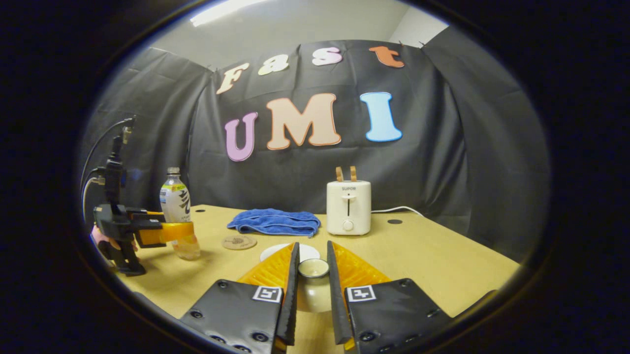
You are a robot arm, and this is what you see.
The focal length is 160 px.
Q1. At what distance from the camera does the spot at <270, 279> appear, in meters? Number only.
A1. 0.080

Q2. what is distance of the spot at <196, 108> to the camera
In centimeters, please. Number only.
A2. 91.2

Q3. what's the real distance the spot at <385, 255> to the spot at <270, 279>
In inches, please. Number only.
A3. 11.9

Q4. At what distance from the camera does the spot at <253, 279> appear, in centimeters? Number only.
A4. 7.6

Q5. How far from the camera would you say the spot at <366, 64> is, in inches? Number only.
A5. 28.9

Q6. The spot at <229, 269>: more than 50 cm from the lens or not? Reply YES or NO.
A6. NO

